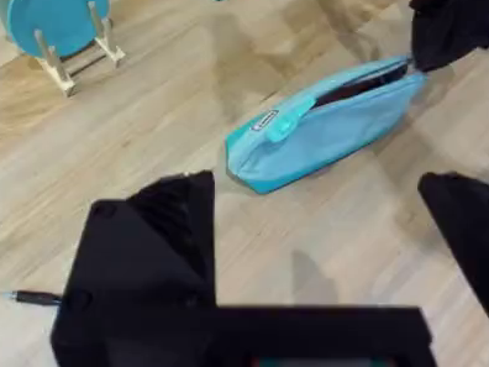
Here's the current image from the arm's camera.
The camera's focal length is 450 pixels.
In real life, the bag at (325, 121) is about 21.8 cm long.
